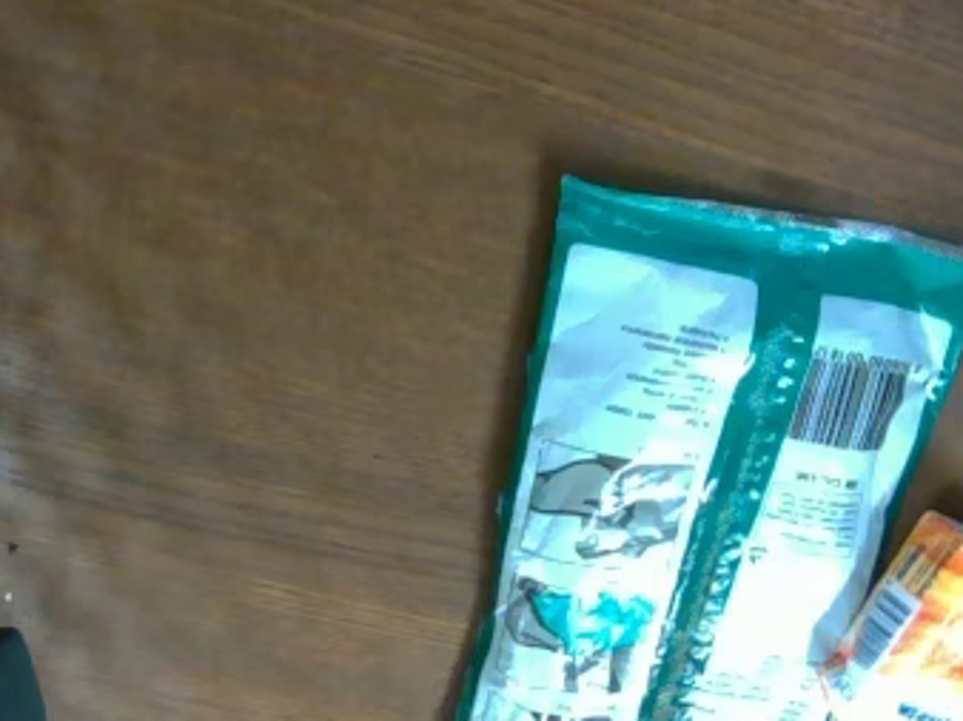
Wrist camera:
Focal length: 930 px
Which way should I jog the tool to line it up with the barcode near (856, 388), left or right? Right.
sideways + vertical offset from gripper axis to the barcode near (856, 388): Right: 107 mm, down: 66 mm.
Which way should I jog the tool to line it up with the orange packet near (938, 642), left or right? Right.
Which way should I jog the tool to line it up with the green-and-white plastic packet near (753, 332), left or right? Right.
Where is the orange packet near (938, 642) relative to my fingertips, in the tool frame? Right: 138 mm, down: 143 mm, forward: 156 mm.
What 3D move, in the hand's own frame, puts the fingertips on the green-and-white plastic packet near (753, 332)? Right: 73 mm, down: 46 mm, forward: 185 mm.
